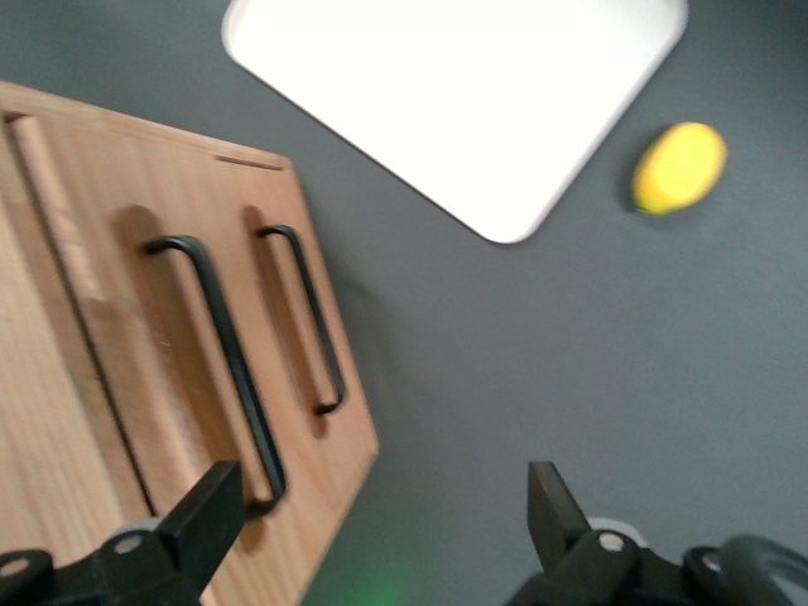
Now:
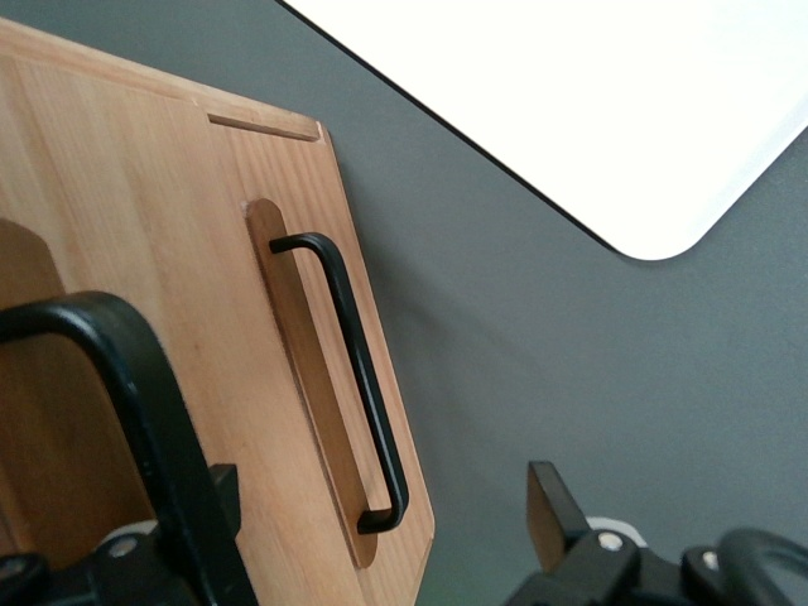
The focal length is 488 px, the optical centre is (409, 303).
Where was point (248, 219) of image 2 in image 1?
[242, 216]
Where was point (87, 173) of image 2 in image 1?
[167, 188]
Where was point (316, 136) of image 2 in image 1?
[284, 167]
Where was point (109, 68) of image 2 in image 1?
[172, 136]
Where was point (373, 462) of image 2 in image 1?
[325, 381]
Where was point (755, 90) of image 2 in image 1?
[559, 135]
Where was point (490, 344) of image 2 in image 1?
[409, 308]
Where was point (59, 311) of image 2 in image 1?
[172, 239]
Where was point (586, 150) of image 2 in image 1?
[462, 174]
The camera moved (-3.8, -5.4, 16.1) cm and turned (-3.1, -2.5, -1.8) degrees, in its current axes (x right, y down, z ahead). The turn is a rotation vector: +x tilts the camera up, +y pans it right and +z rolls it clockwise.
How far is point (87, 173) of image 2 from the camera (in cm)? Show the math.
In image 1: (167, 188)
Lens distortion: small
Without the rotation = (167, 188) rotated by (3.1, 2.5, 1.8) degrees = (194, 155)
Parallax in x = 194 - 87 = 107 px
Pixels from centre = 194 - 409 = -215 px
Depth = (focal length * move right - pixels from centre * move ahead) / parallax = (488 * (-3.8) - (-215) * 16.1) / 107 = (-1854.4 - (-3461.5)) / 107 = 1607.1 / 107 = 15.0 cm
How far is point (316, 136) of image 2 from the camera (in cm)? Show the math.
In image 1: (284, 167)
Lens distortion: small
Without the rotation = (284, 167) rotated by (3.1, 2.5, 1.8) degrees = (309, 136)
Parallax in x = 309 - 316 = -7 px, too small to triangulate
Depth by eye: about 34.3 cm
